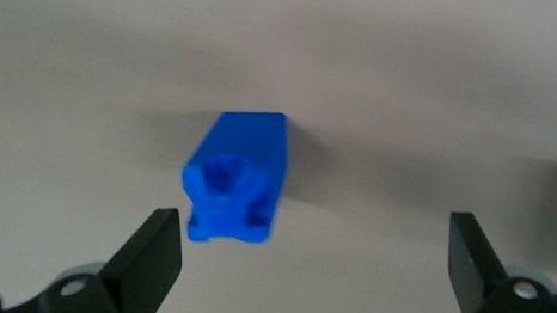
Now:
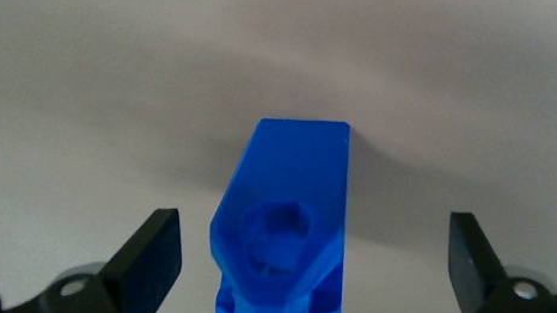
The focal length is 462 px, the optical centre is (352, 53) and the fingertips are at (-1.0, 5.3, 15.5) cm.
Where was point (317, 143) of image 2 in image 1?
[263, 129]
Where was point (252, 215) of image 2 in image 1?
[212, 165]
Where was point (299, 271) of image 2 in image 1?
[241, 195]
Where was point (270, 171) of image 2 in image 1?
[226, 141]
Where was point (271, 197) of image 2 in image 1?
[224, 155]
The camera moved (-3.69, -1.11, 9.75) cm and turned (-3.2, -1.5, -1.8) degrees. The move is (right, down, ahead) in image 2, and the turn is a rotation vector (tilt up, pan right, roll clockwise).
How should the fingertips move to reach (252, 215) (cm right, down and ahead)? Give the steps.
In image 1: (212, 165)
Lens distortion: small
Corrected for the turn = (212, 165) rotated by (3.2, 1.5, 1.8) degrees = (224, 133)
Shift in y = 133 - 215 = -82 px
Pixels from centre = 133 - 53 = 80 px
Depth = (focal length * move down - pixels from centre * move ahead) / shift = (462 * (-1.11) - 80 * 9.75) / (-82) = (-512.82 - 780) / (-82) = -1292.82 / (-82) = 15.8 cm
Right of the camera = (x - centre x) * depth / focal length = (252 - 352) * 15.8 / 462 = -3.4 cm
Down from the camera = (y - centre y) * depth / focal length = (215 - 53) * 15.8 / 462 = 5.5 cm
Offset = (right, down, depth) - fingertips = (-3.4, 5.5, 15.8) - (-1.0, 5.3, 15.5) = (-2.4, 0.2, 0.3) cm
Between the fingers? maybe
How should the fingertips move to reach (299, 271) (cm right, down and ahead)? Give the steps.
In image 1: (241, 195)
Lens distortion: small
Corrected for the turn = (241, 195) rotated by (3.2, 1.5, 1.8) degrees = (251, 163)
Shift in y = 163 - 271 = -108 px
Pixels from centre = 163 - 53 = 110 px
Depth = (focal length * move down - pixels from centre * move ahead) / shift = (462 * (-1.11) - 110 * 9.75) / (-108) = (-512.82 - 1072.5) / (-108) = -1585.32 / (-108) = 14.7 cm
Right of the camera = (x - centre x) * depth / focal length = (299 - 352) * 14.7 / 462 = -1.7 cm
Down from the camera = (y - centre y) * depth / focal length = (271 - 53) * 14.7 / 462 = 6.9 cm
Offset = (right, down, depth) - fingertips = (-1.7, 6.9, 14.7) - (-1.0, 5.3, 15.5) = (-0.7, 1.6, -0.8) cm
Between the fingers? maybe
